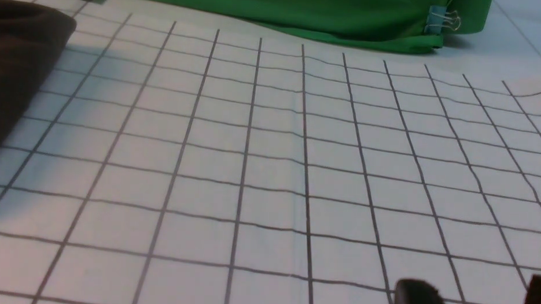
Estimate how far from the lens point (136, 128) is. I need it in inches. Format: JSON
Answer:
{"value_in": 16.1}
What's the depth of point (147, 238) in this frame in inches? Format: JSON
Answer:
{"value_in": 12.4}
Of point (16, 286) and point (142, 178), which is a longer way from the camera? Format: JSON
Answer:
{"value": "point (142, 178)"}
What's the depth of point (116, 299) in this frame in inches? Format: JSON
Answer:
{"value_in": 10.9}
How far away from the viewer does point (433, 215) sit in inches? Format: JSON
Answer:
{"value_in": 14.8}
Depth of point (6, 67) from the viewer in inches? Format: JSON
Answer:
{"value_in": 15.0}
